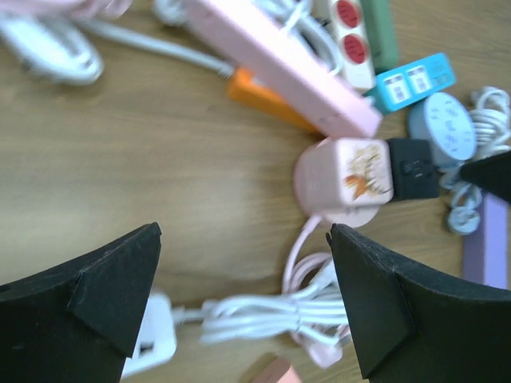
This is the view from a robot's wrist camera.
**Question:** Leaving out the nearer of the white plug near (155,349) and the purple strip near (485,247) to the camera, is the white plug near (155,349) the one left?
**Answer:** no

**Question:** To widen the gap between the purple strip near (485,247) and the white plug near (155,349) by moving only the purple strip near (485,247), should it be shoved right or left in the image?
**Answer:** right

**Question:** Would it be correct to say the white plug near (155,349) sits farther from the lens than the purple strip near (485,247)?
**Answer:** no

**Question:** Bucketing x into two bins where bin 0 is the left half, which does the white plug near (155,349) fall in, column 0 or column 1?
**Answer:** column 0

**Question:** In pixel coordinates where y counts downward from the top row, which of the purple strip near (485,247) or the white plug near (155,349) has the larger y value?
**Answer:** the white plug

